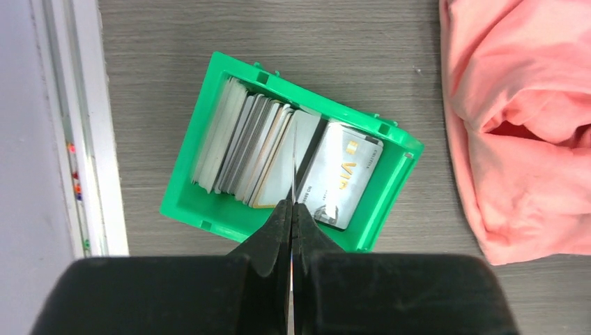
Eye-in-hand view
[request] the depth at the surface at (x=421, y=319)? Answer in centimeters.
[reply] 3
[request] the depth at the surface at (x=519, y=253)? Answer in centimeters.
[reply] 29
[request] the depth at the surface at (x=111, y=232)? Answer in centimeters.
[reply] 30
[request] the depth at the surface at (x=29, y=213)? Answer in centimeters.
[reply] 30
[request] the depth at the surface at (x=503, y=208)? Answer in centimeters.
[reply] 28
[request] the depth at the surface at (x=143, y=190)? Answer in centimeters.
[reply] 29
